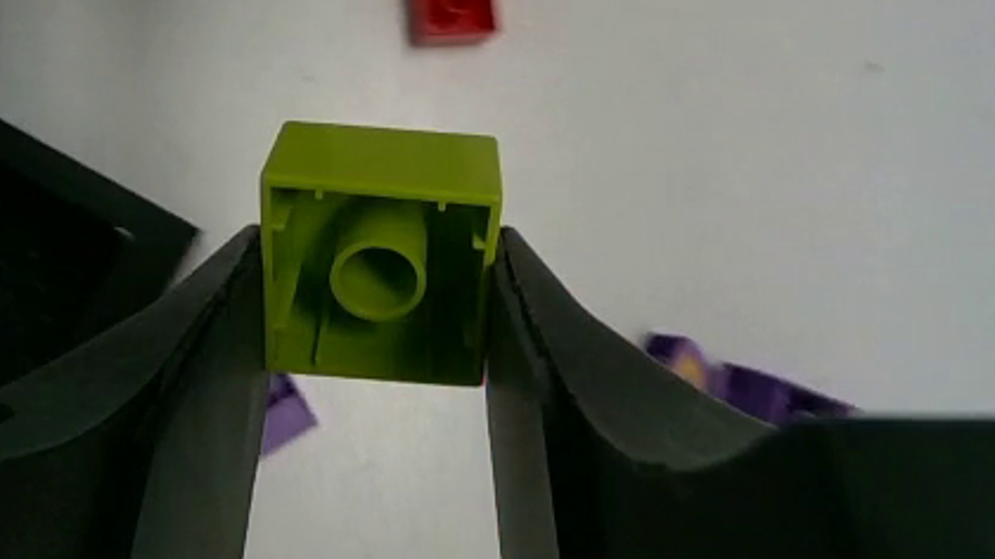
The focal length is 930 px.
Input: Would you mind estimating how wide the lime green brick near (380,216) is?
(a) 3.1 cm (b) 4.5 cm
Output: a
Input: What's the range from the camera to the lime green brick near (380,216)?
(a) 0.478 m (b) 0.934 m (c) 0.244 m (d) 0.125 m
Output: d
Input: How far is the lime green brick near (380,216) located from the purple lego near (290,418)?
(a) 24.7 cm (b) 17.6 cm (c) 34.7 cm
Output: a
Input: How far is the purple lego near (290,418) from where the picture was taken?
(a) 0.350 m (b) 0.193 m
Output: a
